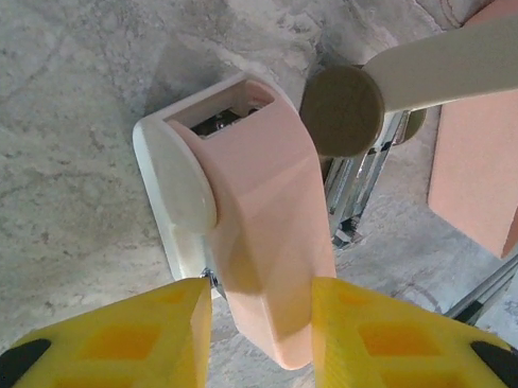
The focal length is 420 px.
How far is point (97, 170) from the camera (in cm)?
8.7
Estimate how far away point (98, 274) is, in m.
0.10
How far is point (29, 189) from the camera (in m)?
0.08
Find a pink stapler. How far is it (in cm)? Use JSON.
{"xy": [229, 163], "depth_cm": 7.3}
